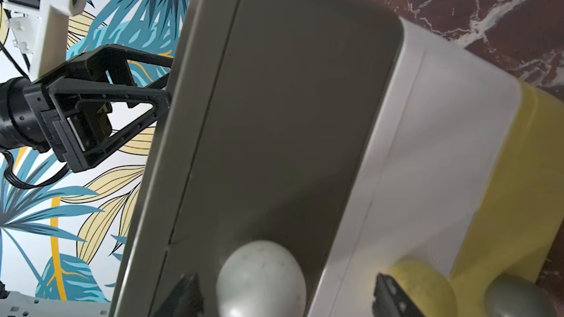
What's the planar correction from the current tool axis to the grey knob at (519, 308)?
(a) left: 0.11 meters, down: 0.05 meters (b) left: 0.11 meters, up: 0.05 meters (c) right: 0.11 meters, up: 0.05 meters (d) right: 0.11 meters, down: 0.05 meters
d
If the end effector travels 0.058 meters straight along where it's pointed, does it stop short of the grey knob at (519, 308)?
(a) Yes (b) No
b
